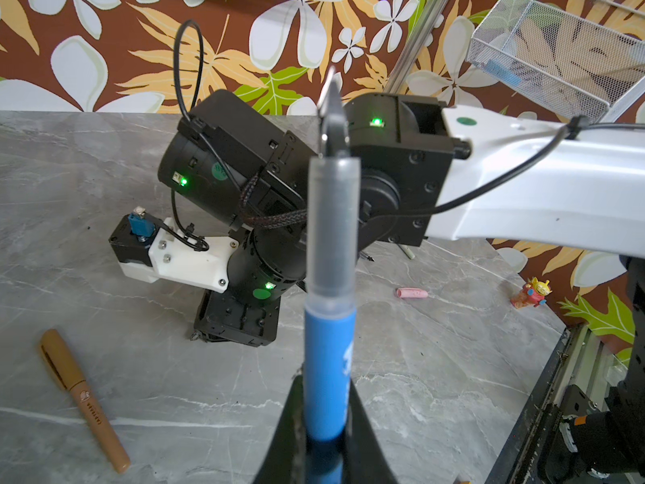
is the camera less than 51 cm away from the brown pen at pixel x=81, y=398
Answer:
Yes
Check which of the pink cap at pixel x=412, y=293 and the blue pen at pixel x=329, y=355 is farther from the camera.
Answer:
I think the pink cap.
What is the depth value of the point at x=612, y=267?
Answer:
Maybe 55.4 cm.
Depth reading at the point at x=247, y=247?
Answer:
Estimated at 21.7 cm.
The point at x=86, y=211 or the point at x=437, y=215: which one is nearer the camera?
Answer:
The point at x=437, y=215 is in front.
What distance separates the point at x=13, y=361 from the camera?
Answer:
24.0 cm, roughly.
